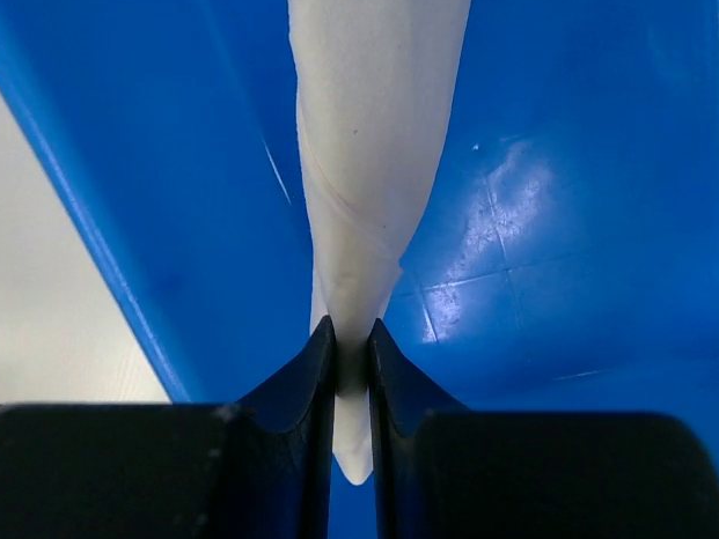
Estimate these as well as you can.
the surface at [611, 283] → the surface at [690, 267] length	41 mm
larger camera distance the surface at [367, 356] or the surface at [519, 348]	the surface at [519, 348]
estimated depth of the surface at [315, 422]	72 mm
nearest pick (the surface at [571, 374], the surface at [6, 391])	the surface at [571, 374]
